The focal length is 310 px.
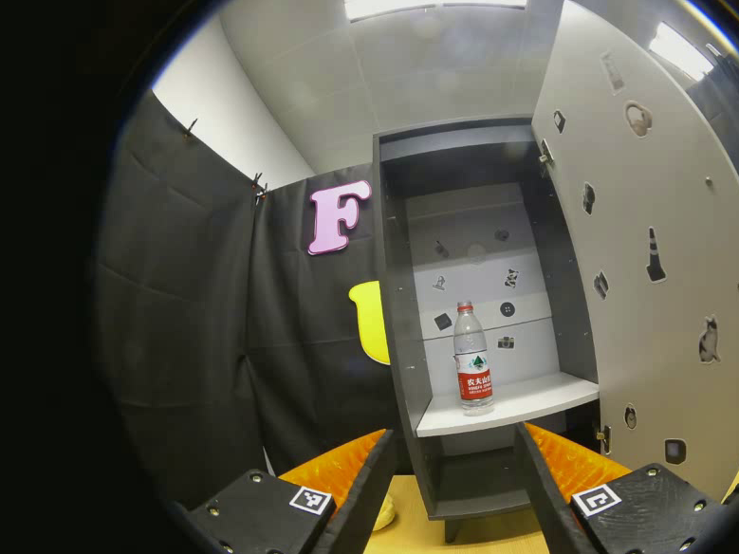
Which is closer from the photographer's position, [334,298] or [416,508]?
[416,508]

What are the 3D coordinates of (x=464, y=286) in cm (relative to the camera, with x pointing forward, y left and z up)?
(79.0, -25.6, -3.1)

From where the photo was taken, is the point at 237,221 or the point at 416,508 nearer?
the point at 416,508

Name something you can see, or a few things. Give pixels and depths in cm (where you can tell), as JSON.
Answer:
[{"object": "bottle", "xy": [473, 360], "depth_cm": 50.7}, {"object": "cabinet", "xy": [482, 317]}]

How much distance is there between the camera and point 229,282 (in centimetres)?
132.3

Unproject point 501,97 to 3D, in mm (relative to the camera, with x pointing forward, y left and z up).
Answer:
(2152, -1083, 1945)

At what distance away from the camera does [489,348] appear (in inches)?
28.46

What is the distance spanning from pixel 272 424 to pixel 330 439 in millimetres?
262

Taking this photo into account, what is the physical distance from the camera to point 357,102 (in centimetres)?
251.5

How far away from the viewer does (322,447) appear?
3.202 ft

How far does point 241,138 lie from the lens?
2.15 metres

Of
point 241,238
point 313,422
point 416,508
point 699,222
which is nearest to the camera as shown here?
point 699,222

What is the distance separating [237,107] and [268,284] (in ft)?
6.85

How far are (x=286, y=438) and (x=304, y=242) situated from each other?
937mm

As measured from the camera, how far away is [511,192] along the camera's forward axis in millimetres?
827

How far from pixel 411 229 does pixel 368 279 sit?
337mm

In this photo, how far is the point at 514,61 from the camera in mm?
1735

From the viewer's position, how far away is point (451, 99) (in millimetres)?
2315
